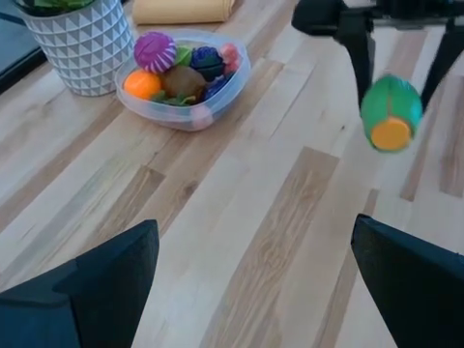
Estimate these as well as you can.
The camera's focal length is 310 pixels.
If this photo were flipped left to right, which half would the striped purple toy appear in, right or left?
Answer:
right
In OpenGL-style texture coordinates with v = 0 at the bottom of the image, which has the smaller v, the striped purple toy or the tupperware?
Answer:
the tupperware
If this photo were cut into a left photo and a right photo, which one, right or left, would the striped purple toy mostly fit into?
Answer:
left
